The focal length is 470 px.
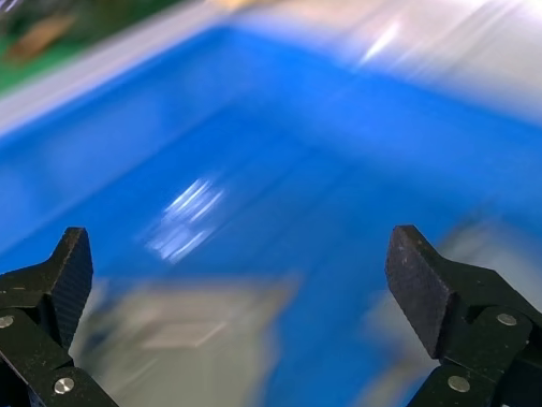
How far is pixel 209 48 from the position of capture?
0.346 meters

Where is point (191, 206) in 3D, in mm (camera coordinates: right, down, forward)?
(-54, 2, 309)

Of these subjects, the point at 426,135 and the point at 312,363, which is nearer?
the point at 312,363

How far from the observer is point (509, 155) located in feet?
0.980

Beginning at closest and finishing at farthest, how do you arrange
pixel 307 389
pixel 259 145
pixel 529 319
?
pixel 529 319
pixel 307 389
pixel 259 145

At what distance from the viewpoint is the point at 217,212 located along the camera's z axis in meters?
0.306

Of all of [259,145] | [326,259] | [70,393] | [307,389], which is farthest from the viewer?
[259,145]

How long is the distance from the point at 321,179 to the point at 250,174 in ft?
0.160

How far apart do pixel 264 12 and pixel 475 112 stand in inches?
12.27

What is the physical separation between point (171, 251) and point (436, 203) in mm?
171

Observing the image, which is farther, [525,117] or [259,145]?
[259,145]

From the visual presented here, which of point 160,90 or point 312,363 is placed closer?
point 312,363

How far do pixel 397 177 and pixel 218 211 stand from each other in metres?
0.123

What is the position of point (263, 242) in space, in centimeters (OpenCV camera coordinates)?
(-0.6, 2.4, 29.1)

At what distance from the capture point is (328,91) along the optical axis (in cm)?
34.3

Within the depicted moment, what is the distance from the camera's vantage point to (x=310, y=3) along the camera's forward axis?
548 mm

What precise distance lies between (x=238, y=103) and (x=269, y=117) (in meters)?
0.030

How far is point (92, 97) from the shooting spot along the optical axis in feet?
0.928

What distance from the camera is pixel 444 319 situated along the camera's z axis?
0.128 metres

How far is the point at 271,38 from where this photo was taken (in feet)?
1.126

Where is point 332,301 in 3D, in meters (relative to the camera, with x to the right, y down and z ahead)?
(0.032, 0.053, 0.261)

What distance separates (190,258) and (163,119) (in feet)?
0.376

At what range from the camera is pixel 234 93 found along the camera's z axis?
1.251 feet
